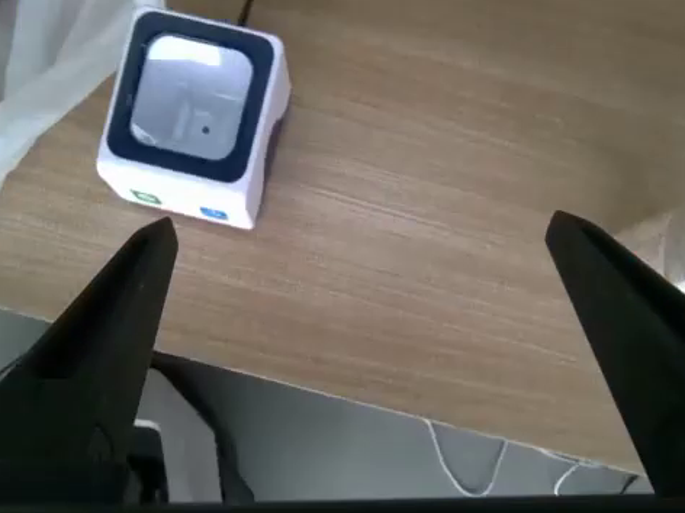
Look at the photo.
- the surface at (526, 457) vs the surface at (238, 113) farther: the surface at (526, 457)
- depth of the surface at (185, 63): 0.276 m
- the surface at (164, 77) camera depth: 0.275 m
